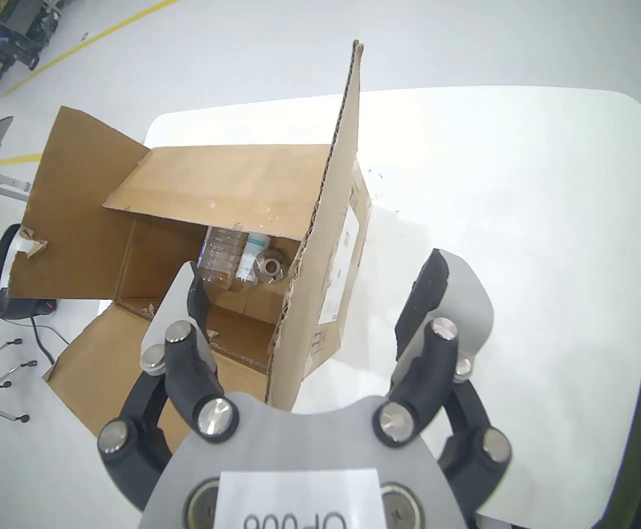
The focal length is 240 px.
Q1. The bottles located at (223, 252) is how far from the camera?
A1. 40.0 centimeters

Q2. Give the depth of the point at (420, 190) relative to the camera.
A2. 36.0 centimeters

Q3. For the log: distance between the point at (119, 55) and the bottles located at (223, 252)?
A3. 294.6 centimeters

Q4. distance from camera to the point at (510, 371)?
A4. 28.4 centimeters

